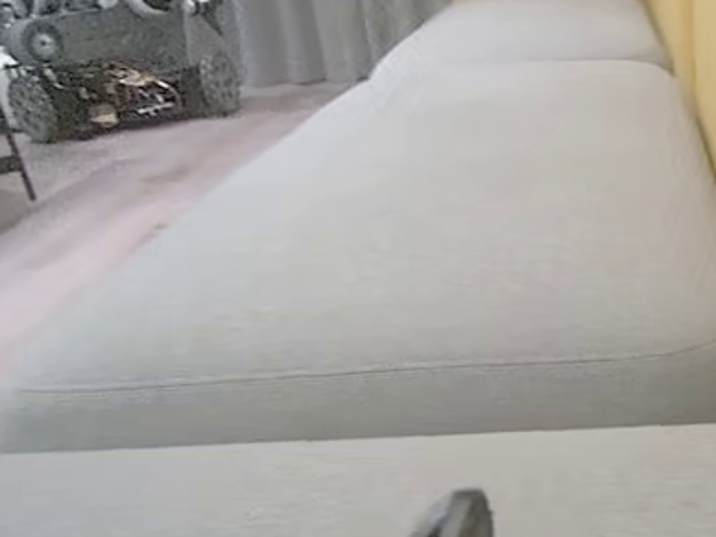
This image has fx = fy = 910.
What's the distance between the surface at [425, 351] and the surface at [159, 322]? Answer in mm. Roughly 205 millimetres in a straight line.
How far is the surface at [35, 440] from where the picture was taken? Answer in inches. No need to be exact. I'd estimate 28 inches.
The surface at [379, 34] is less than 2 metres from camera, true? nope
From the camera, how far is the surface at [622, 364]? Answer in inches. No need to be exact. It's roughly 24 inches from the lens.
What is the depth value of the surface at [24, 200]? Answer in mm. Roughly 2775 millimetres from the viewpoint.
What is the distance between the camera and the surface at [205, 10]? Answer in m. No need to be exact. The surface at [205, 10] sits about 3.58 metres away.
